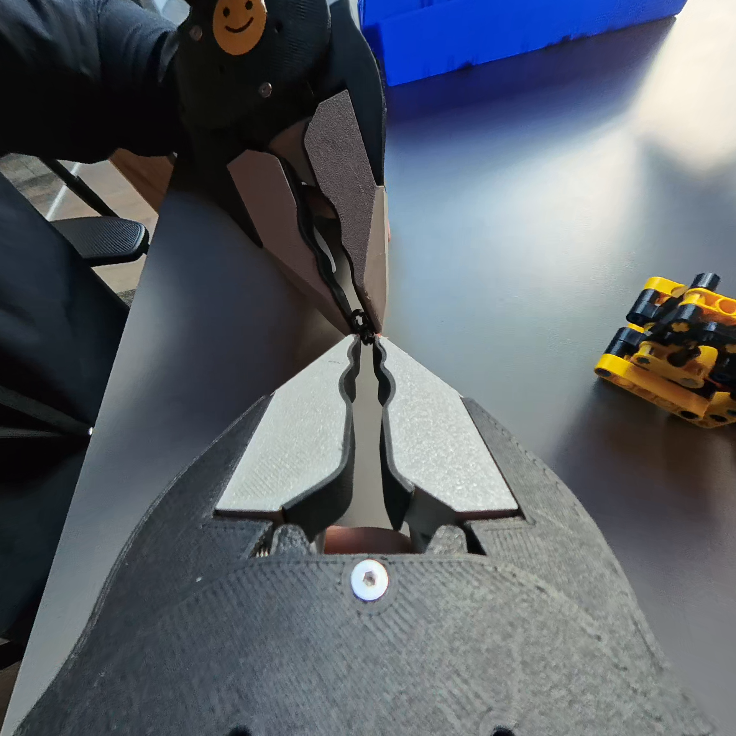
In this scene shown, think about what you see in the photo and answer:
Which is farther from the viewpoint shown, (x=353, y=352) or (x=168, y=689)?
(x=353, y=352)

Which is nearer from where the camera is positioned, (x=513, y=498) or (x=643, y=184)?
(x=513, y=498)

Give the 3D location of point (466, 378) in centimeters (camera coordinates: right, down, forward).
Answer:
(5.5, 0.6, 17.4)

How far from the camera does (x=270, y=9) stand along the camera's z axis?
5.03 inches

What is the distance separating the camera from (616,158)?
0.728 ft

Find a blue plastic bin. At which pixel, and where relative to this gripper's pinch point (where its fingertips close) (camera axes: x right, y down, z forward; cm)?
[498,36], offset (12.0, -29.0, 13.0)

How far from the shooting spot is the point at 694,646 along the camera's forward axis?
4.50 inches

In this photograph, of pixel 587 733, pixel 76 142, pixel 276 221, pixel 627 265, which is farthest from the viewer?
pixel 76 142

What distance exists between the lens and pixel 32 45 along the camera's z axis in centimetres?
22.7

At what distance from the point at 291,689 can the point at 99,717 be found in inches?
0.89

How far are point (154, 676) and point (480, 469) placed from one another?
0.066 metres

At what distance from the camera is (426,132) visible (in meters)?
0.274

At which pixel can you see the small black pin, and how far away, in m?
(361, 324), 0.152 m

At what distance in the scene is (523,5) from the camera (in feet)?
0.867

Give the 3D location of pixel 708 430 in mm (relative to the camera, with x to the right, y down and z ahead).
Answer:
(157, 29, 142)

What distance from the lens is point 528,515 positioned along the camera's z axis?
0.064m

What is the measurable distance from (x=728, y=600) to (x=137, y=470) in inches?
11.20

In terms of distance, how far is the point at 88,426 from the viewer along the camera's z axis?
0.266 meters

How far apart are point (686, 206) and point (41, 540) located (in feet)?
1.699
